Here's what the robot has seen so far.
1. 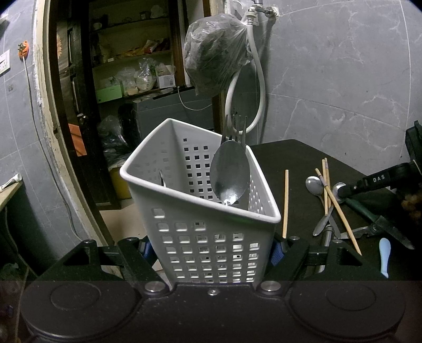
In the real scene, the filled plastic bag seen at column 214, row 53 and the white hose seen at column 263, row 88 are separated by 24 centimetres, point to point.
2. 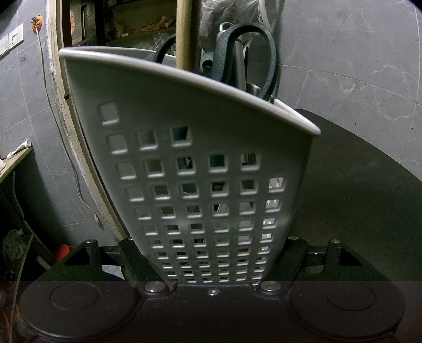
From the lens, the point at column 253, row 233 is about 8 centimetres away.
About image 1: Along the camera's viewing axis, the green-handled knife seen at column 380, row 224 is 22 centimetres out.
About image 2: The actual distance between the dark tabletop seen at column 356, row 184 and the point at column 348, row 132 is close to 25 centimetres.
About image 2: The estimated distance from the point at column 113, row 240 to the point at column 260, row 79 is 110 centimetres.
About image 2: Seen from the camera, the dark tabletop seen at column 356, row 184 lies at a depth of 24 centimetres.
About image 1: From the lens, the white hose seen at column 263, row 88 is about 64 centimetres away.
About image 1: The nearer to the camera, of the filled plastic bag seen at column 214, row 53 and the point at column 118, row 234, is the filled plastic bag seen at column 214, row 53.
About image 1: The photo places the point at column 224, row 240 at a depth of 10 centimetres.
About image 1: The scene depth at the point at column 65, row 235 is 71 centimetres.
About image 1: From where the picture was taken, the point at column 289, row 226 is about 28 centimetres away.
